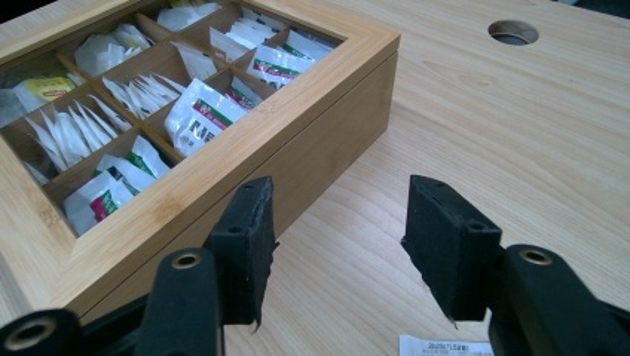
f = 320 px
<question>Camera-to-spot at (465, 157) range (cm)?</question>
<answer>24.8 centimetres</answer>
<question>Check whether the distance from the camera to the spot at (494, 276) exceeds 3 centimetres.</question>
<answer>Yes</answer>
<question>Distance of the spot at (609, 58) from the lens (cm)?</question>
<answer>30.4 centimetres</answer>
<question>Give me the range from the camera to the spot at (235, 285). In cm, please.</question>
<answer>7.2 centimetres</answer>
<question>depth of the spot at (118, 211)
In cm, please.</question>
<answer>14.2 centimetres</answer>
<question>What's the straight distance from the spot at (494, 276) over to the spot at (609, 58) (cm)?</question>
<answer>36.2 centimetres</answer>
